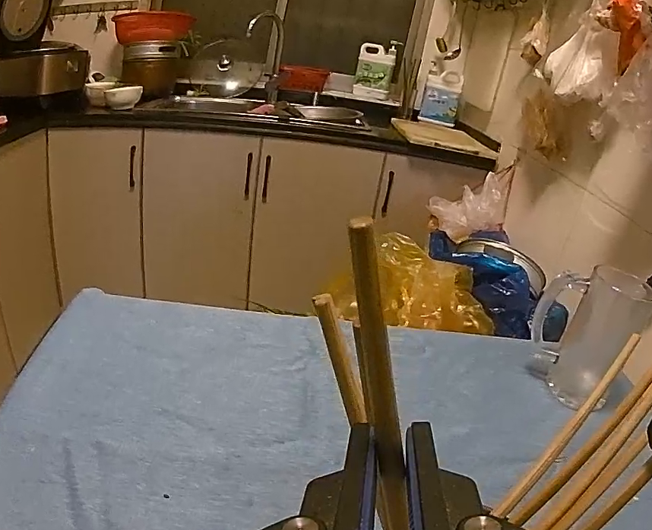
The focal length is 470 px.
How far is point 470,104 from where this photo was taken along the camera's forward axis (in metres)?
1.545

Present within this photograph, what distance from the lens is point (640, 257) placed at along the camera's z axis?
2.199 ft

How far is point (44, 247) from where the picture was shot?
136.4cm

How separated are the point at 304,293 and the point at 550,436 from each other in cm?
117.2

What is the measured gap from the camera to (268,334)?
0.490 meters

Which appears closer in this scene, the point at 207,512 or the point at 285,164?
the point at 207,512

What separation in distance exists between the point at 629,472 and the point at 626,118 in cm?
49.6

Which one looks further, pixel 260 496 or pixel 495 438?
pixel 495 438

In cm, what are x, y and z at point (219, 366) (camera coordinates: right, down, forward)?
(-10.3, 9.5, 43.2)

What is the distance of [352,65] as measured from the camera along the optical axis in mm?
1804

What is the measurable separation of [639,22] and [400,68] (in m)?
1.263

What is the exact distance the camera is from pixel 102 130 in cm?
126.9

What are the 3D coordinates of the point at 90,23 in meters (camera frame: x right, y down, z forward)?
(-0.984, -0.993, 1.551)

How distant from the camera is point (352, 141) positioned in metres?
1.324

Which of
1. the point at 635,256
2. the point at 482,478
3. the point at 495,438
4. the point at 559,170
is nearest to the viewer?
the point at 482,478

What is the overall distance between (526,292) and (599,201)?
0.785 ft

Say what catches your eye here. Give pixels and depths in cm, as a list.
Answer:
- blue cloth [152, 418]: 35.8 cm

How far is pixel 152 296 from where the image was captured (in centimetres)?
152.5
